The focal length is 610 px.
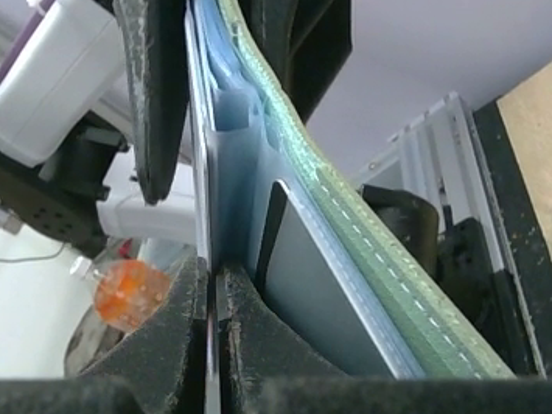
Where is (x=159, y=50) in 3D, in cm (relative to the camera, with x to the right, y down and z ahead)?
(-2.9, -3.9, 15.0)

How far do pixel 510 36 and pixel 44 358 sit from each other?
2.716 meters

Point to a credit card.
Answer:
(202, 179)

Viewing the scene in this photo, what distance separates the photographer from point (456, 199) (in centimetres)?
63.9

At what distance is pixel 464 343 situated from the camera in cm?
7.9

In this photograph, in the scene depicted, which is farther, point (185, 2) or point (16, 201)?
point (16, 201)

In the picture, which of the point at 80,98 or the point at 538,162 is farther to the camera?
the point at 538,162

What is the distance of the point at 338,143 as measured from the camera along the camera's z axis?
2.646ft

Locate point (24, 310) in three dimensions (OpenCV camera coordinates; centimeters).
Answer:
(-123.8, 50.9, 289.7)

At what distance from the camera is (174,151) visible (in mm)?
159

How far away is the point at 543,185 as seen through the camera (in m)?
0.563

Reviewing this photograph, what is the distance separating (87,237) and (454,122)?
0.440 meters

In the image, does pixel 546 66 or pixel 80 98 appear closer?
pixel 80 98

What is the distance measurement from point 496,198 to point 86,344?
4.841 feet

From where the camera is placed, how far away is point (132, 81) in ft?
0.491

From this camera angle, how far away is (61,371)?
2858 mm

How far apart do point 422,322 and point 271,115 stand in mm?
50

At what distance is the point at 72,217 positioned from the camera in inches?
17.98
